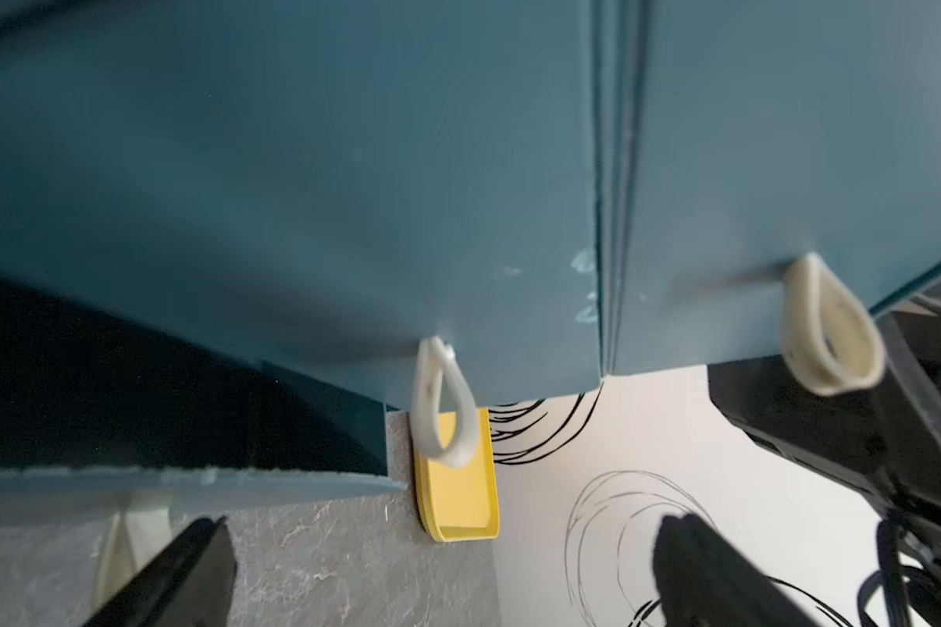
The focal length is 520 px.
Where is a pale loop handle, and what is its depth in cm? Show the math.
Location: (435, 354)
Edge pixels: (411, 402), (474, 402)
Size in pixels = 474 − 411 = 63 px
Actual size ≈ 1.3 cm
Distance from the camera = focal length × actual size / size in pixels = 520 × 1.3 / 63 = 10.7 cm
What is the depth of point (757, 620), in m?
0.066
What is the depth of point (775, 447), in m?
0.230
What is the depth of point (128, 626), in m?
0.067
